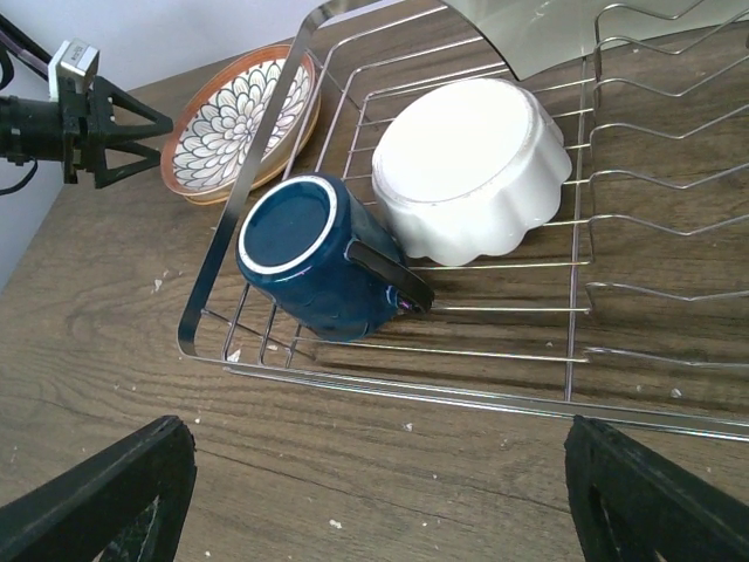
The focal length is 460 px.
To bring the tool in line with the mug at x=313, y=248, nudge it left.
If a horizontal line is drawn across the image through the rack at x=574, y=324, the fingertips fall below it.
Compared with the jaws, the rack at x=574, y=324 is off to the right.
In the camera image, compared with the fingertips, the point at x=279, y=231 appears higher.
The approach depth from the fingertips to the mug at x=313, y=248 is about 16.5 centimeters.
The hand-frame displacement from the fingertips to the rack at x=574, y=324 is 12.1 centimeters right, 7.2 centimeters down and 17.3 centimeters forward.
